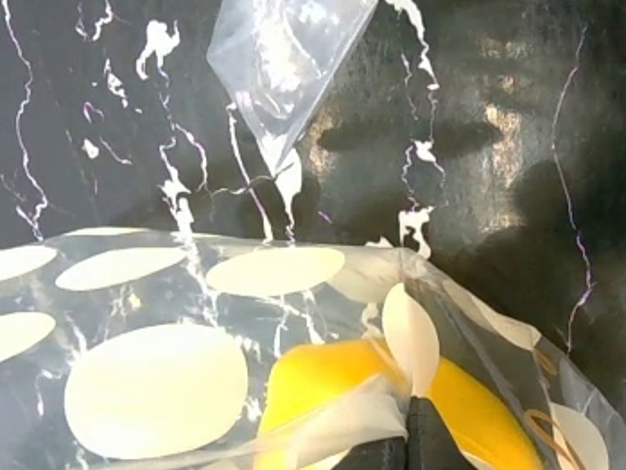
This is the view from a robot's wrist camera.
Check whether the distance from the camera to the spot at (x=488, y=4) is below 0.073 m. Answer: no
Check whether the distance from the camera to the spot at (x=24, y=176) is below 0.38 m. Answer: yes
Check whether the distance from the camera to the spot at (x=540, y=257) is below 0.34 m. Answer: yes
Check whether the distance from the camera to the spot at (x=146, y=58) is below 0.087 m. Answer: no
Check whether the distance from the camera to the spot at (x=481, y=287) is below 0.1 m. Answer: no
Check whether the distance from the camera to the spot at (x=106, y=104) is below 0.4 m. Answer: yes
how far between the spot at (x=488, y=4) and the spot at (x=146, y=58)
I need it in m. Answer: 0.106
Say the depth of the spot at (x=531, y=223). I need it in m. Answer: 0.164
